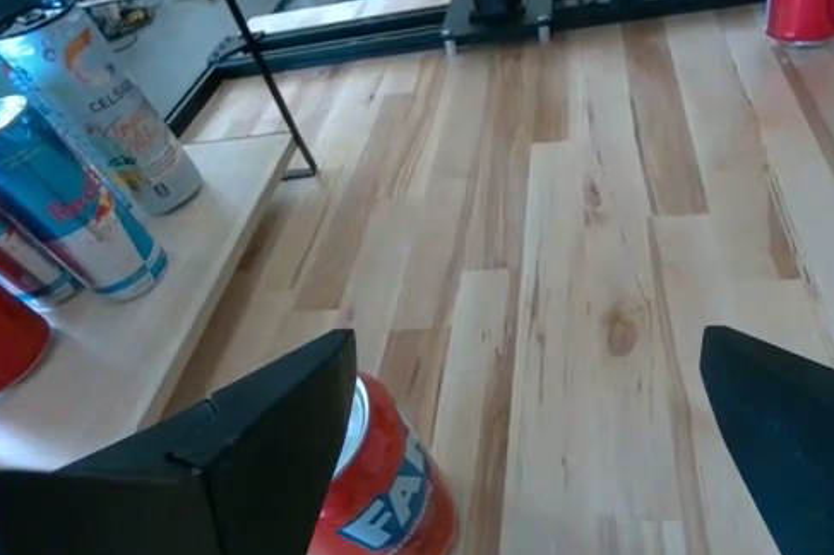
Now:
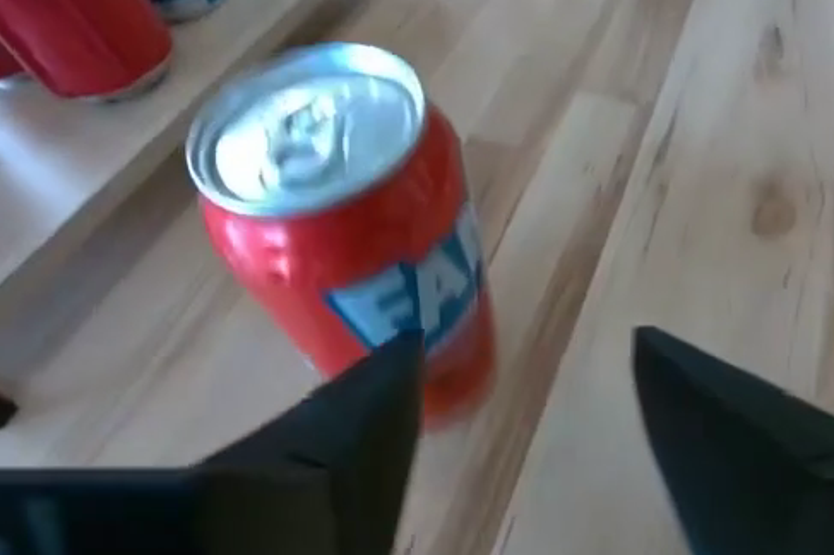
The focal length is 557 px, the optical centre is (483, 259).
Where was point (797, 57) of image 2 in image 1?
[610, 203]
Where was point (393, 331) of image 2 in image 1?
[385, 534]
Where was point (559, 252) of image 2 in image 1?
[480, 409]
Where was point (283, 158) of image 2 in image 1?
hidden
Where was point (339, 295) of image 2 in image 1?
[346, 527]
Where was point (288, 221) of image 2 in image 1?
hidden
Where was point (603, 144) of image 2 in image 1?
[492, 311]
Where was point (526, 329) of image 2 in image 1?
[472, 479]
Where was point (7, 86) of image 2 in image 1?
out of view
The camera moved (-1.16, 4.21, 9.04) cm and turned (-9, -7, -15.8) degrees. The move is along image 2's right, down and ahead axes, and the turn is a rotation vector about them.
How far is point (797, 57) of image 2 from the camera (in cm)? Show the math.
Match in image 1: (610, 203)
Lens distortion: small
Corrected for the turn = (610, 203) rotated by (9, 7, 15.8) degrees = (711, 159)
Disparity in y = 159 - 57 = 102 px
Pixels from centre = 159 - 259 = -100 px
Depth = (focal length * move down - pixels from centre * move ahead) / disparity = (557 * 4.21 - (-100) * 9.04) / 102 = (2344.97 - (-904)) / 102 = 3248.97 / 102 = 31.9 cm
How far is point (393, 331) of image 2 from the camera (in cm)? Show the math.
Match in image 1: (385, 534)
Lens distortion: small
Corrected for the turn = (385, 534) rotated by (9, 7, 15.8) degrees = (403, 404)
Disparity in y = 404 - 331 = 73 px
Pixels from centre = 404 - 259 = 145 px
Depth = (focal length * move down - pixels from centre * move ahead) / disparity = (557 * 4.21 - 145 * 9.04) / 73 = (2344.97 - 1310.8) / 73 = 1034.17 / 73 = 14.2 cm
